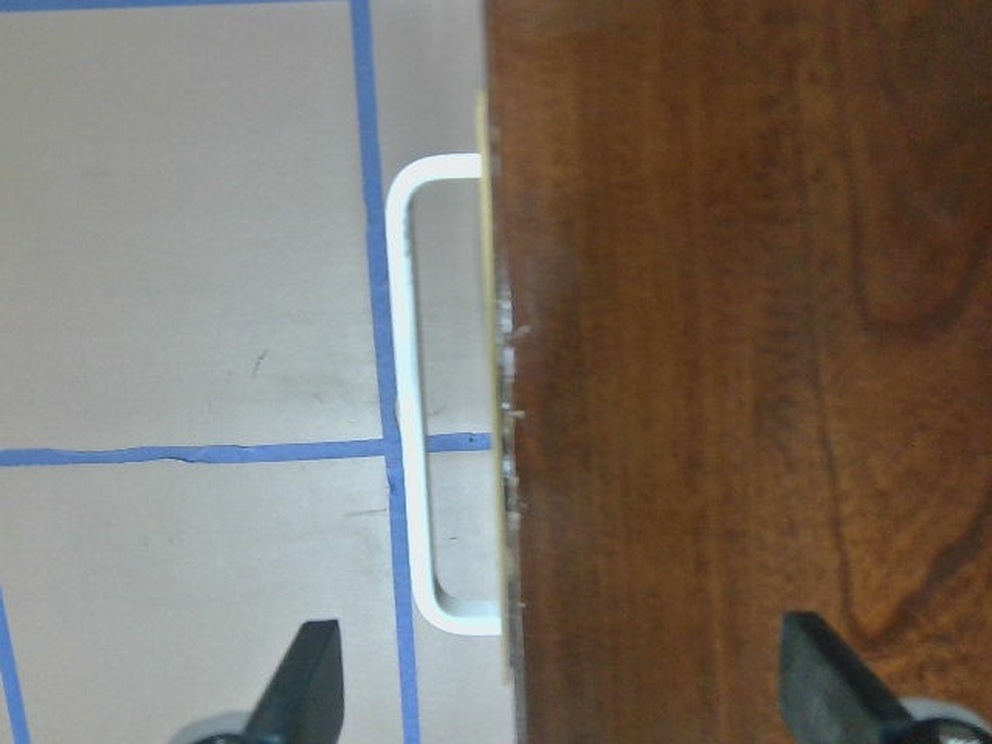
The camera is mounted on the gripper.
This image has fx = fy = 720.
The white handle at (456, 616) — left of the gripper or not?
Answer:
yes
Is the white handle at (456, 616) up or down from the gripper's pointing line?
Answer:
down
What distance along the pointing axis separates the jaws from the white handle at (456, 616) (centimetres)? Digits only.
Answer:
9.3
